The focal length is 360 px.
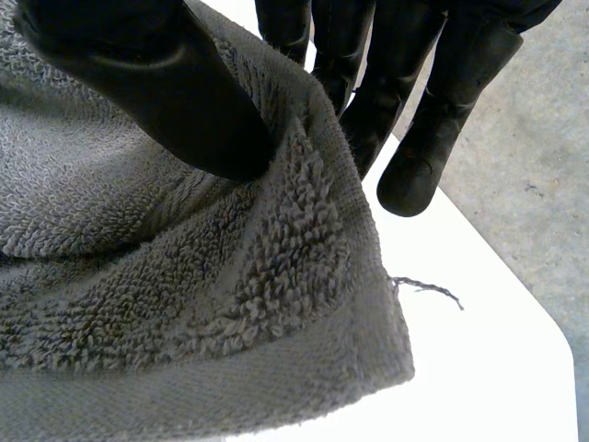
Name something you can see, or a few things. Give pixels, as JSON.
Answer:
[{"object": "loose thread", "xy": [425, 287]}]

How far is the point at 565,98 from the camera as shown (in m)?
0.50

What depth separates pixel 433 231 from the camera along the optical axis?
0.54 meters

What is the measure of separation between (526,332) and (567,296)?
11.3cm

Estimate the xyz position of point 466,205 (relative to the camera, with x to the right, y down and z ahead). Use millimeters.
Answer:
(301, -21, 621)

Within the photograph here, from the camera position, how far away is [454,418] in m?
0.38

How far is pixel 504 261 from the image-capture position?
61.2 cm

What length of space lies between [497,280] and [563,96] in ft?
0.93

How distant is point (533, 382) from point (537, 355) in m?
0.05

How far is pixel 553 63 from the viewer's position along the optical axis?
0.50 meters

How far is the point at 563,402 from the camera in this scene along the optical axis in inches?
19.05

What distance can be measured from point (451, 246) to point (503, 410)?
0.731 ft

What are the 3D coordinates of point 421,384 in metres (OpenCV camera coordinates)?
(0.136, 0.174, 0.376)

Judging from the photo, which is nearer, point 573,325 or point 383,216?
point 383,216

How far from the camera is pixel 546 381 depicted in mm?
487

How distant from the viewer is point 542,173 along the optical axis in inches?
21.44

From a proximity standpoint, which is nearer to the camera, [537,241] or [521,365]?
[521,365]
